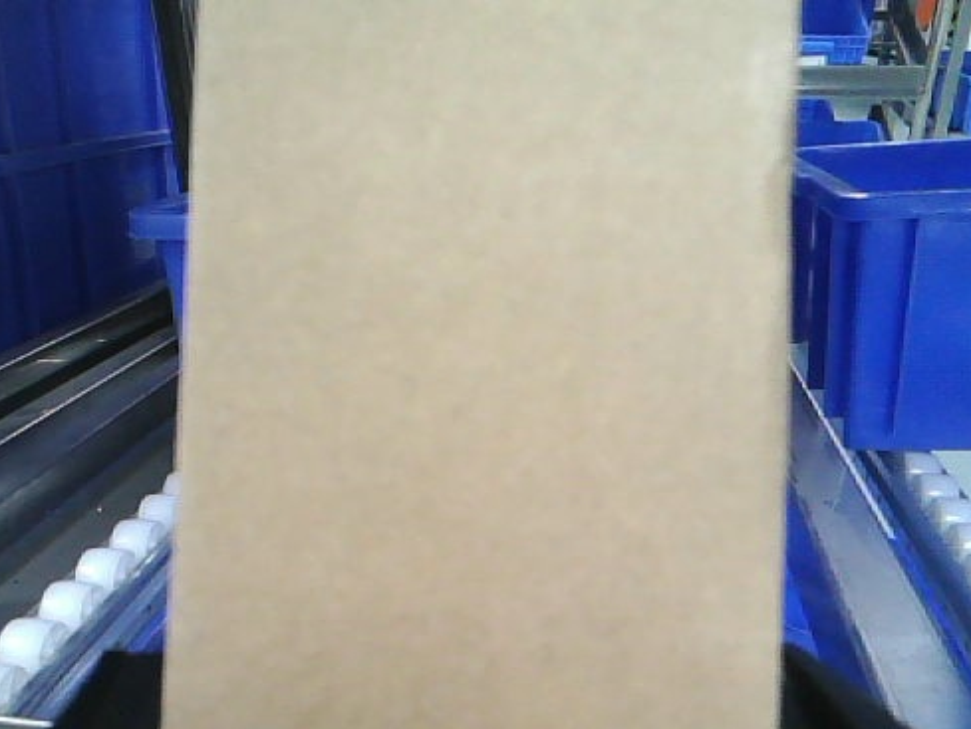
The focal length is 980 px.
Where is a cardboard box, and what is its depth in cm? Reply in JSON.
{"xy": [489, 358], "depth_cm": 8.3}
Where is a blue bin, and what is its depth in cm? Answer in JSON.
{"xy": [932, 296], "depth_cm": 58.8}
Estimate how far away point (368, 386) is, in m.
0.084
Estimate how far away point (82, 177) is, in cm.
83.6
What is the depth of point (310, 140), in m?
0.084
